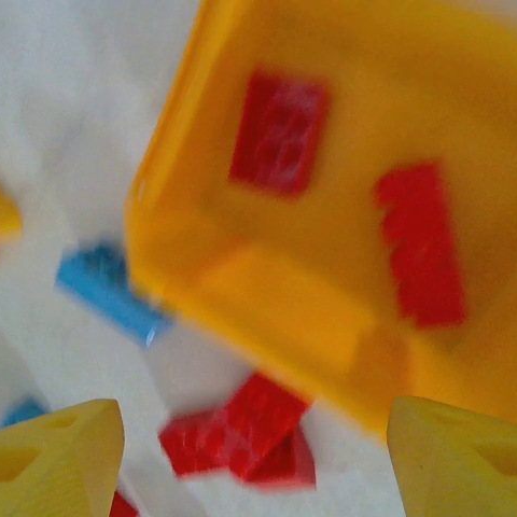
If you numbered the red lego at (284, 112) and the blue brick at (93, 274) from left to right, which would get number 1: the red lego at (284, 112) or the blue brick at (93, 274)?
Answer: the blue brick
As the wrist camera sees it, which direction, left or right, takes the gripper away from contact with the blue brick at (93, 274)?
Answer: right
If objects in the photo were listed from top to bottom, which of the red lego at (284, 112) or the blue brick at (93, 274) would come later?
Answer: the blue brick
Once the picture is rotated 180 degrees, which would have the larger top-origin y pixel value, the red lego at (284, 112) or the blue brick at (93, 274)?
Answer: the red lego
